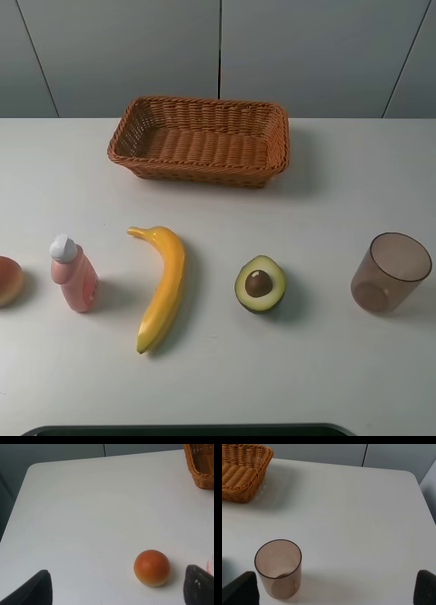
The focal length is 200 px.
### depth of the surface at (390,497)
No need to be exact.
About 577 mm.

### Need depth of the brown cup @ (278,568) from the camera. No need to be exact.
Roughly 384 mm.

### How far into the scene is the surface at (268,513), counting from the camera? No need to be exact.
493 mm or so.

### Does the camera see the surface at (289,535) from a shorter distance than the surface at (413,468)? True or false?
true

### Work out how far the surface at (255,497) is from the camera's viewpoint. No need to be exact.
527 mm, roughly.

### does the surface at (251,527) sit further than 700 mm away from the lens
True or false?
false

